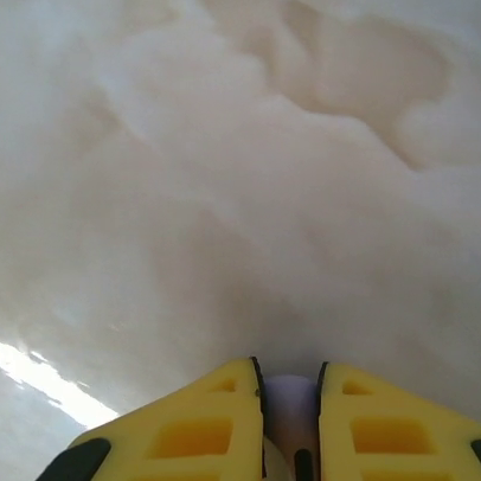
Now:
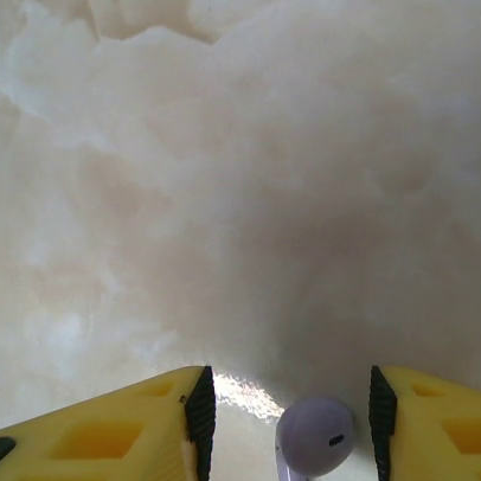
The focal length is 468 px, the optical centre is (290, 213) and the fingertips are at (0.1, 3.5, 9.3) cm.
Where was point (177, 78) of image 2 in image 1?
[360, 189]
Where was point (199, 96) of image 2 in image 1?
[384, 221]
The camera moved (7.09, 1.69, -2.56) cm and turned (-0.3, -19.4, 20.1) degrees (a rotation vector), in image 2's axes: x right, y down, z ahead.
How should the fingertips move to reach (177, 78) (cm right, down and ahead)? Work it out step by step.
Same point in image 1: (360, 189)
Lens distortion: small
Without the rotation = (360, 189) rotated by (0.3, 19.4, -20.1) degrees = (519, 129)
Shift in x = 519 - 177 = 342 px
Pixels from centre = 519 - 290 = 229 px
Depth = (focal length * move right - pixels from centre * move ahead) / shift = (468 * 7.09 - 229 * (-2.56)) / 342 = (3318.12 - (-586.24)) / 342 = 3904.36 / 342 = 11.4 cm
Right of the camera = (x - centre x) * depth / focal length = (177 - 290) * 11.4 / 468 = -2.8 cm
Down from the camera = (y - centre y) * depth / focal length = (78 - 213) * 11.4 / 468 = -3.3 cm
Offset = (right, down, depth) - fingertips = (-2.8, -3.3, 11.4) - (0.1, 3.5, 9.3) = (-2.9, -6.8, 2.1) cm
Between the fingers? no
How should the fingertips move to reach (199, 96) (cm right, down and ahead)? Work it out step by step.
Same point in image 1: (384, 221)
Lens distortion: small
Without the rotation = (384, 221) rotated by (0.3, 19.4, -20.1) degrees = (561, 152)
Shift in x = 561 - 199 = 362 px
Pixels from centre = 561 - 290 = 271 px
Depth = (focal length * move right - pixels from centre * move ahead) / shift = (468 * 7.09 - 271 * (-2.56)) / 362 = (3318.12 - (-693.76)) / 362 = 4011.88 / 362 = 11.1 cm
Right of the camera = (x - centre x) * depth / focal length = (199 - 290) * 11.1 / 468 = -2.2 cm
Down from the camera = (y - centre y) * depth / focal length = (96 - 213) * 11.1 / 468 = -2.8 cm
Offset = (right, down, depth) - fingertips = (-2.2, -2.8, 11.1) - (0.1, 3.5, 9.3) = (-2.3, -6.3, 1.8) cm
Between the fingers? no
